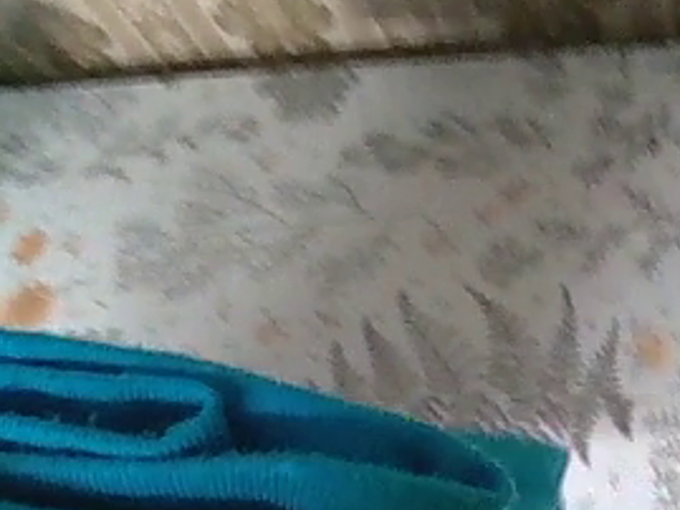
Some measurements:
distance from the shirt at column 24, row 506 to the point at column 390, row 193? Answer in a sentence. Answer: The actual distance between the shirt at column 24, row 506 and the point at column 390, row 193 is close to 401 millimetres.
What's the difference between how far the point at column 453, row 21 is and how far the point at column 600, row 253 is from the camera? Answer in a sentence. Answer: The camera's distance to the point at column 453, row 21 is greater than its distance to the point at column 600, row 253 by 71 millimetres.
how far is it the point at column 415, row 150 to the point at column 519, row 372
Answer in a sentence. Answer: Going straight from the point at column 415, row 150 to the point at column 519, row 372 covers 127 millimetres.
Report the point-to-point distance between the point at column 633, row 410 and the point at column 276, row 405. Answer in a sentence. Answer: As the crow flies, the point at column 633, row 410 to the point at column 276, row 405 is 330 millimetres.
At what distance from the camera does the point at column 519, row 372 appear? Answer in a sentence. Answer: The scene depth at the point at column 519, row 372 is 411 millimetres.
The point at column 453, row 21 to the point at column 600, row 253, how far? Answer in a sentence. Answer: Going straight from the point at column 453, row 21 to the point at column 600, row 253 covers 145 millimetres.
